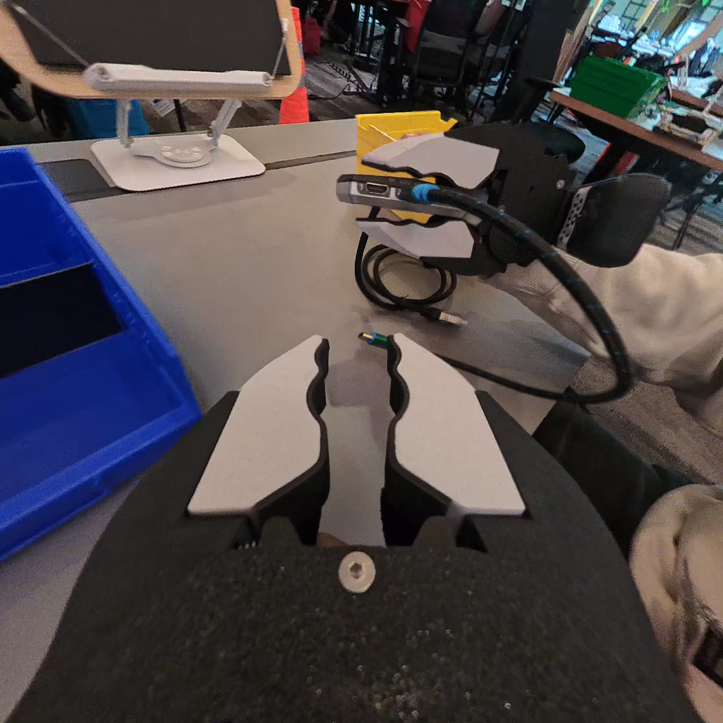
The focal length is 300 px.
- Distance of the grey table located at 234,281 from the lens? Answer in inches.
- The grey table located at 234,281 sits about 14.2 in away.
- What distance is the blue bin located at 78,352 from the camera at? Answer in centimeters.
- Roughly 27.0 cm from the viewpoint.
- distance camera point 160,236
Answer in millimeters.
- Estimated at 383 mm.
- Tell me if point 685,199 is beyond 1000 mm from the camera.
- yes
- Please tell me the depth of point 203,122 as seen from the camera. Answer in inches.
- Maybe 84.6 in.
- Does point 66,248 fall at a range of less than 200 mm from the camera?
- no
